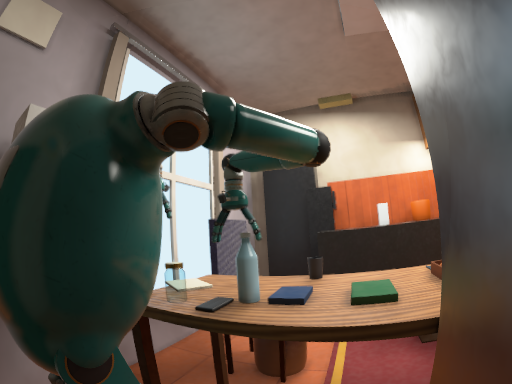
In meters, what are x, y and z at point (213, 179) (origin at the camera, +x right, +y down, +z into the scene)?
(-0.482, -0.142, 2.789)

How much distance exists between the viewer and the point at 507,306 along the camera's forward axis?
0.477 feet

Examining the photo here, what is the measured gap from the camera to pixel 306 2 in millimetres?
1651

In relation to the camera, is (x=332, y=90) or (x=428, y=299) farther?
(x=332, y=90)

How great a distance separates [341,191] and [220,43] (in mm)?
2374

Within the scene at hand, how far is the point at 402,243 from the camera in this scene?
225.8 cm

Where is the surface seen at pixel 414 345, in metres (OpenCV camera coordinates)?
(1.129, 1.094, 1.278)

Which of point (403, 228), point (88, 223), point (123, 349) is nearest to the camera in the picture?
point (88, 223)

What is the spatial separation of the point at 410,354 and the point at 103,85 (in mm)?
2724

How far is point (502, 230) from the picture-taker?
17.3 cm

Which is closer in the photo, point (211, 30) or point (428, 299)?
point (428, 299)

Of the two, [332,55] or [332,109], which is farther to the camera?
[332,109]

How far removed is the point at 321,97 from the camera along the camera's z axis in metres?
3.344

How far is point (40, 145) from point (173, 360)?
182.1 centimetres

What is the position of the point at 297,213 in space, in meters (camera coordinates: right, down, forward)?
(0.540, 0.280, 3.196)

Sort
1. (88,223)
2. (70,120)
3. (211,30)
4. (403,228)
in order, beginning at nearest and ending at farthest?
(88,223) → (70,120) → (211,30) → (403,228)

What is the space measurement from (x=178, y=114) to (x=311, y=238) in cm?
285.5

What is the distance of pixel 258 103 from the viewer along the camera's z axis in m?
3.476

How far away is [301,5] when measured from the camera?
1.689 metres

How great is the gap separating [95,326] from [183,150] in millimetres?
326

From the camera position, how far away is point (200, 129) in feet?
1.290

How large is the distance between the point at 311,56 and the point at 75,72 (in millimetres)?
2290

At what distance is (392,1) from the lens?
357 millimetres
